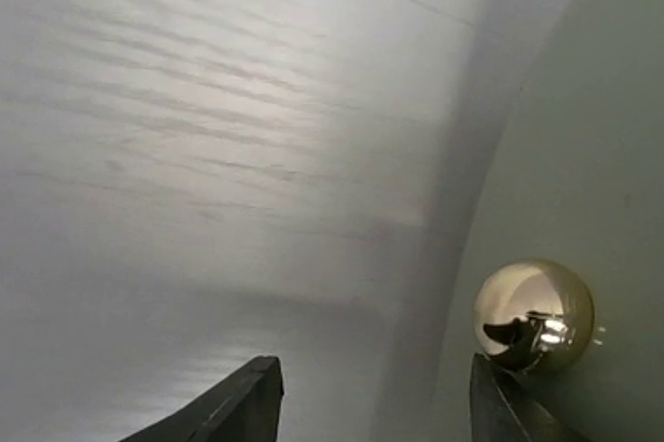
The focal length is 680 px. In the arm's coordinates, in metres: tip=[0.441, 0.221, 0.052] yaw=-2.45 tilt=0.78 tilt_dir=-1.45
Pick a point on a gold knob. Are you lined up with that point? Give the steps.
Gold knob: at (536, 318)
Going straight down, the gripper lands at: (319, 336)
Offset right in the image ≈ 0.014 m
Offset up in the image ≈ 0.021 m
Image right, in the arm's axes = (cos(yaw), sin(yaw)) = (cos(-2.45), sin(-2.45)) = (-0.770, -0.638)
Image up, in the arm's axes = (-sin(yaw), cos(yaw)) = (0.638, -0.770)
Move = offset right × image right + offset up × image up = 0.014 × (-0.770, -0.638) + 0.021 × (0.638, -0.770) = (0.003, -0.025) m
Target = tip + move = (0.441, 0.221) + (0.003, -0.025) = (0.444, 0.196) m
Length of the move = √(0.003² + (-0.025)²) = 0.025 m
Lined up (within 0.02 m)? 0.025 ≥ 0.02, so no
